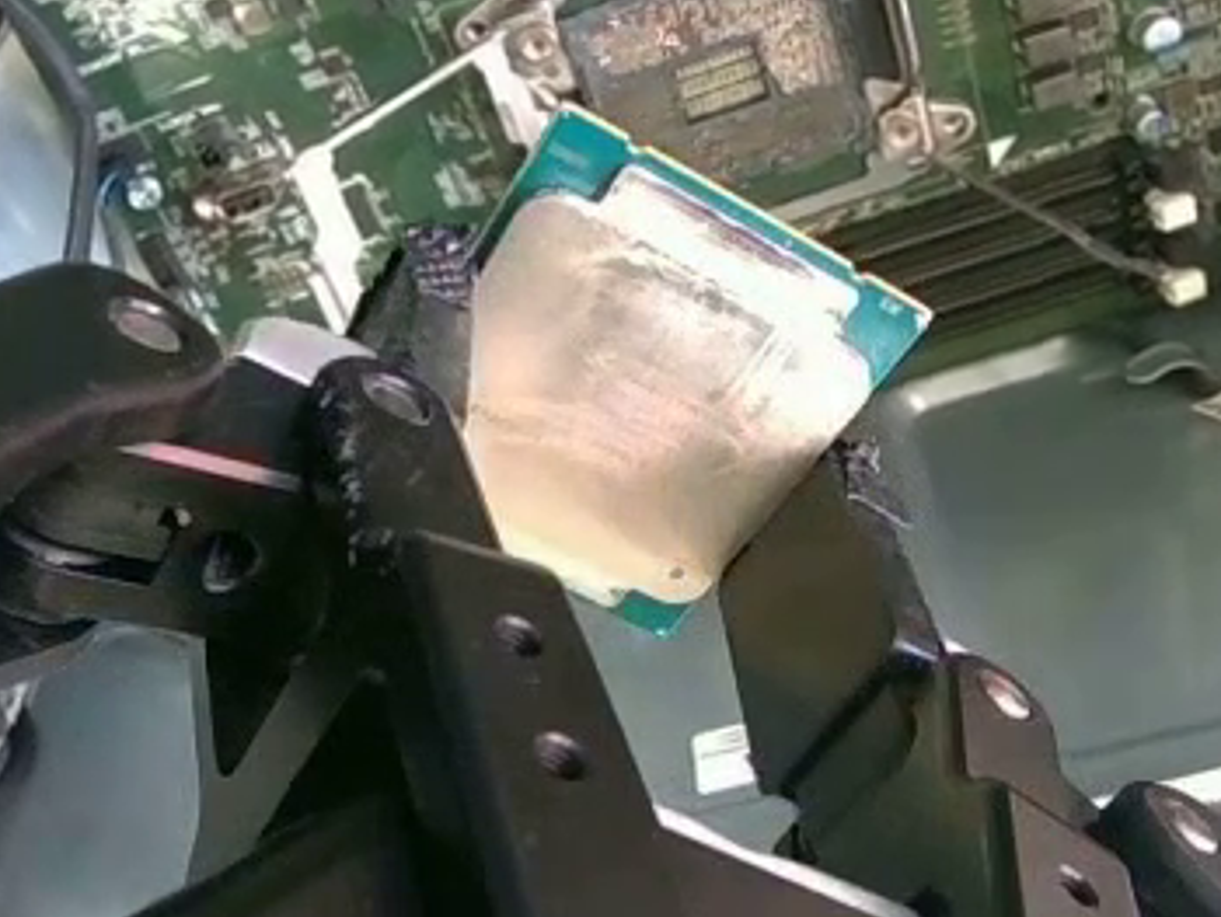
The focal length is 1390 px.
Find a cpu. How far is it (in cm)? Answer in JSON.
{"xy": [668, 378], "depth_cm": 14.3}
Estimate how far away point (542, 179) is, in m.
0.134
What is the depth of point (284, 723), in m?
0.098
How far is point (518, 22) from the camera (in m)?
0.295
